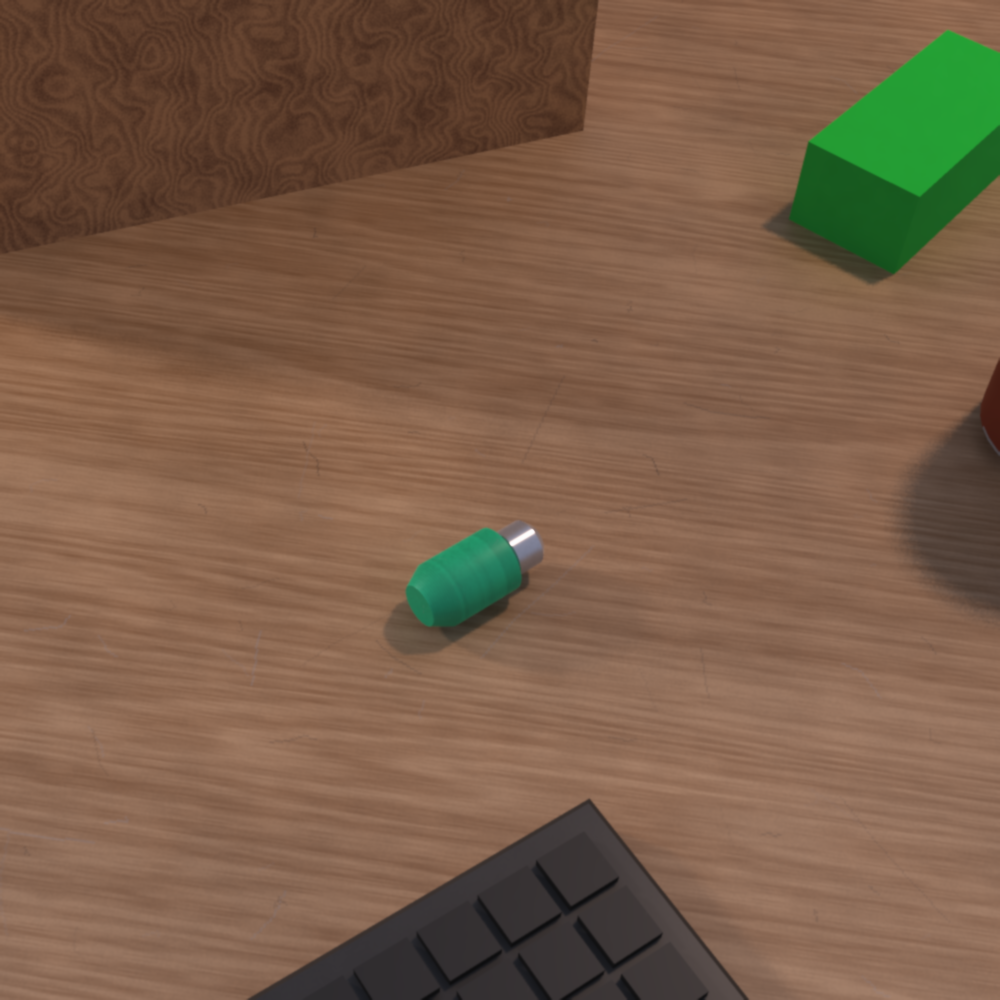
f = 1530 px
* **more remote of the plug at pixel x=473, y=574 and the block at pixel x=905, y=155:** the block
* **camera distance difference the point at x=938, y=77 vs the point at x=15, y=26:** 4 inches
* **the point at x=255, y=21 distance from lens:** 22 inches
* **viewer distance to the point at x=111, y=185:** 23 inches
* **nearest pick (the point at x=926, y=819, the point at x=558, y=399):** the point at x=926, y=819
